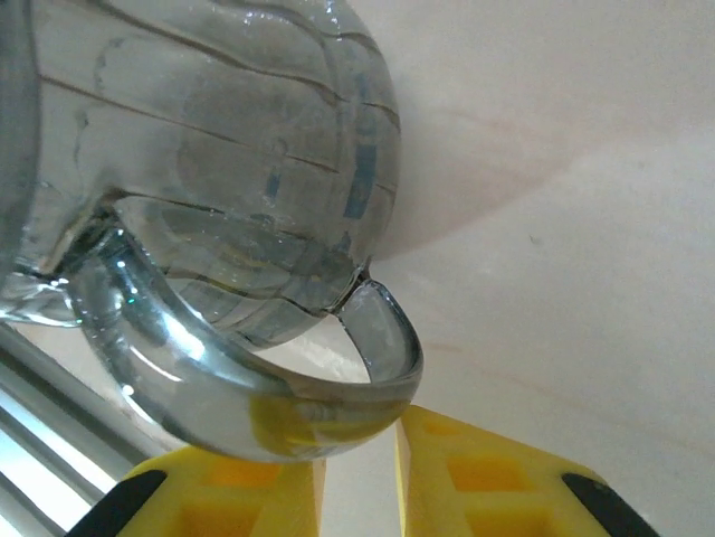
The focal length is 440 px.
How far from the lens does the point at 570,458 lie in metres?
0.112

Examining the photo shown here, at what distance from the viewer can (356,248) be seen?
0.398 feet

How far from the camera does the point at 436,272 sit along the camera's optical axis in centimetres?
12.3

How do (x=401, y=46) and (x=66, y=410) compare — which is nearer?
(x=401, y=46)

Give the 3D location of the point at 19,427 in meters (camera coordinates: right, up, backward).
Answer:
(-0.159, -0.075, -0.206)

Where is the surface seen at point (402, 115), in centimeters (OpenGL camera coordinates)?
(1.4, 4.4, -12.5)

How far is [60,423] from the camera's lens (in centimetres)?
19.6

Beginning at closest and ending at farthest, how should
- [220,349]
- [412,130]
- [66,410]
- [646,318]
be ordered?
[220,349], [646,318], [412,130], [66,410]

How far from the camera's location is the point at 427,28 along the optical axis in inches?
4.79

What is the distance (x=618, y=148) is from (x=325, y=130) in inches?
2.82

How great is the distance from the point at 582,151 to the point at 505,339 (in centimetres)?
5.1

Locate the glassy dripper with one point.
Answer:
(223, 168)

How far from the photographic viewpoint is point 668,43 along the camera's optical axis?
100 millimetres

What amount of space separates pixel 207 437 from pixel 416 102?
0.336 feet

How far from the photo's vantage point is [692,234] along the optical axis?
0.328 ft

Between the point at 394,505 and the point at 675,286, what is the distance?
0.316ft

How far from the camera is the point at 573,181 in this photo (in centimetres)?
10.9

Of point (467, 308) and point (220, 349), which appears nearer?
point (220, 349)
